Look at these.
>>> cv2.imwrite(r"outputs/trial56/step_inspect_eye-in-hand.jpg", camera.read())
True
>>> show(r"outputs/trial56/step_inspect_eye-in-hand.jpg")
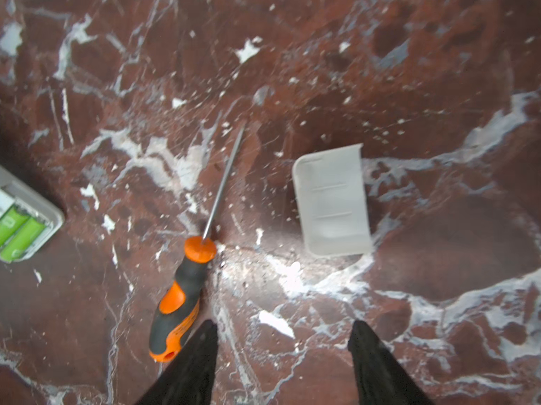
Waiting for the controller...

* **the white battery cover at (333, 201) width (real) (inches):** 1.5
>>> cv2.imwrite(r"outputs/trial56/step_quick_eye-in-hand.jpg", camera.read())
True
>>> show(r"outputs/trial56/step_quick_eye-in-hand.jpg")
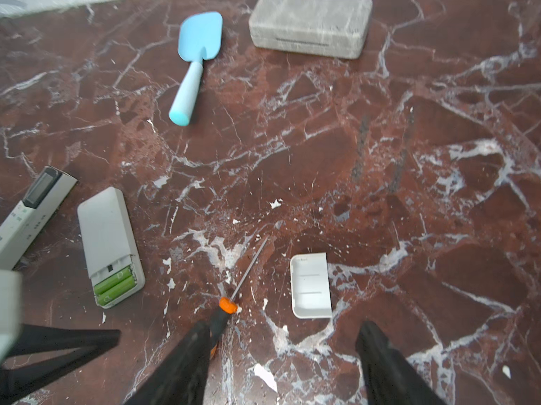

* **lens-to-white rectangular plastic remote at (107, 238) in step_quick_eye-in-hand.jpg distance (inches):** 11.0
